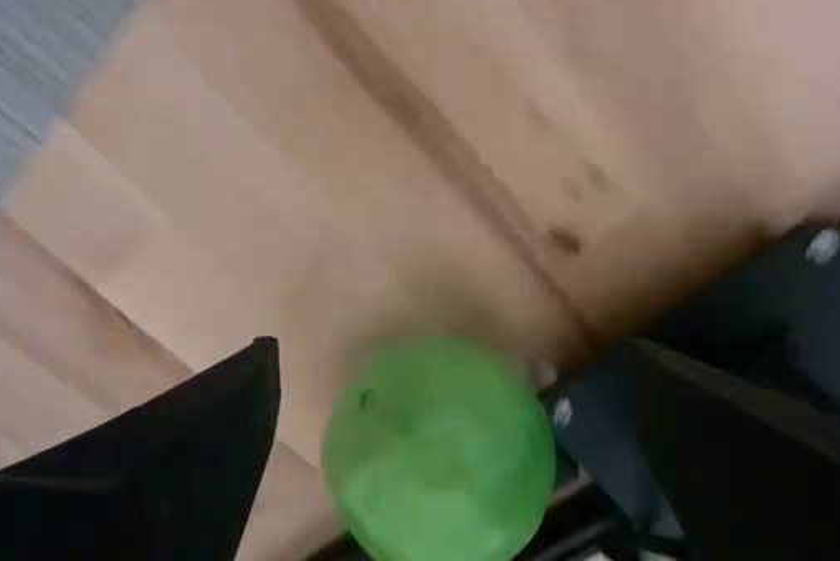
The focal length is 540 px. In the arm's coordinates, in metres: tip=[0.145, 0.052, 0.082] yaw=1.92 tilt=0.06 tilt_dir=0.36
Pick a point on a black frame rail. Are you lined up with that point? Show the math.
Black frame rail: pixel (809, 346)
Going straight down, the gripper lands at: (439, 210)
Gap right in the image ≈ 0.137 m
Gap up in the image ≈ -0.046 m
Image right, in the arm's axes = (cos(yaw), sin(yaw)) = (cos(1.92), sin(1.92)) = (-0.342, 0.940)
Image up, in the arm's axes = (-sin(yaw), cos(yaw)) = (-0.940, -0.342)
Move = gap right * image right + gap up * image up = 0.137 * (-0.342, 0.940) + (-0.046) * (-0.940, -0.342) = (-0.004, 0.145) m
Goal = tip + move = (0.145, 0.052) + (-0.004, 0.145) = (0.141, 0.197) m
Length of the move = sqrt((-0.004)^2 + 0.145^2) = 0.145 m
Lined up (within 0.02 m)? 0.145 >= 0.02, so no
